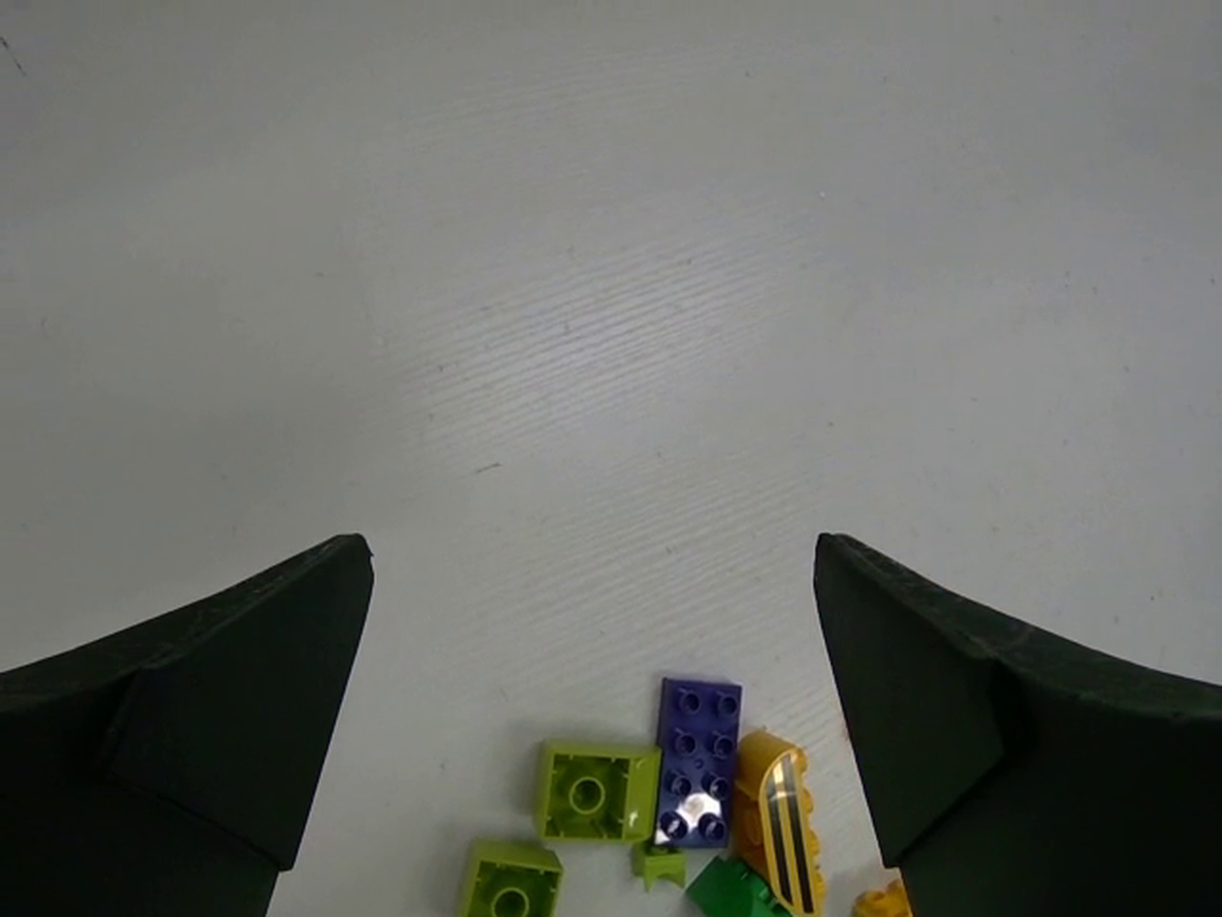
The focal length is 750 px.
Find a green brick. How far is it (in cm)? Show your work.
Pixel: (596, 788)
Opposite edges: (594, 838), (601, 745)
Apparent size = sqrt((601 - 594)^2 + (838 - 745)^2) = 93 px
Physical size ≈ 3.5 cm
Depth = focal length * physical size / apparent size = 750 * 3.5 / 93 = 28.2 cm
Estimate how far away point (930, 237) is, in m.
0.37
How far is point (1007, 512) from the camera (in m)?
0.36
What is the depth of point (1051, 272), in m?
0.39
